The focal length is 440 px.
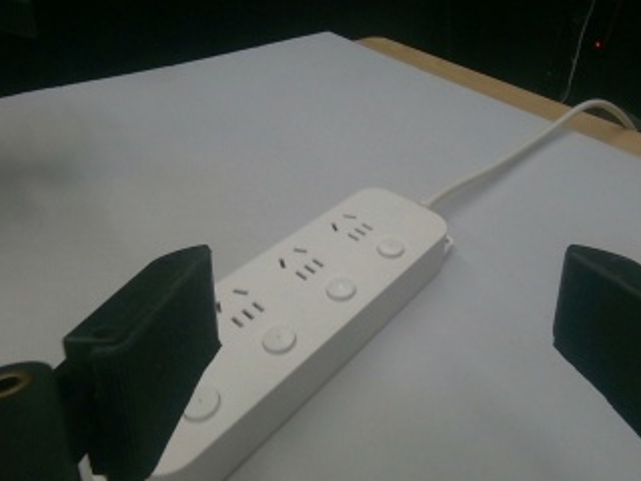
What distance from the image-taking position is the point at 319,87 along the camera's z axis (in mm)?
511

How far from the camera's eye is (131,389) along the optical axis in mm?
64

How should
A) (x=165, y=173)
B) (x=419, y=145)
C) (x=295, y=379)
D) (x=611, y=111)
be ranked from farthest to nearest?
(x=611, y=111)
(x=419, y=145)
(x=165, y=173)
(x=295, y=379)

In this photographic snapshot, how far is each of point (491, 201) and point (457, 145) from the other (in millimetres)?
90

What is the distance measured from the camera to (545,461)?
7.31 inches

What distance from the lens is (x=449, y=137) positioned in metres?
0.411

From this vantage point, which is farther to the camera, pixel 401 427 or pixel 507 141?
pixel 507 141

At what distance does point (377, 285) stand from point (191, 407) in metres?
0.104

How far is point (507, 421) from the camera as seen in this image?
0.657ft

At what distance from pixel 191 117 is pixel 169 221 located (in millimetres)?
173

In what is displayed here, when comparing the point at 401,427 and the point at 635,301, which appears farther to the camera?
the point at 401,427

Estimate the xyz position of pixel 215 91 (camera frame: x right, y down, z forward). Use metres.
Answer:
(-0.119, -0.170, 0.501)

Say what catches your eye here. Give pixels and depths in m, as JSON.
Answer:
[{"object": "power strip", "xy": [315, 291], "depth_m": 0.222}]

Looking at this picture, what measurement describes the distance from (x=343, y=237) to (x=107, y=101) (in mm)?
365

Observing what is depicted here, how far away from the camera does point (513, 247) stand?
0.292 meters

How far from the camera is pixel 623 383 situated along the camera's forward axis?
2.95 inches

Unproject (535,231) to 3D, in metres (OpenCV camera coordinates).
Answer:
(0.153, -0.006, 0.303)

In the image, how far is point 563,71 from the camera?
5.328 feet
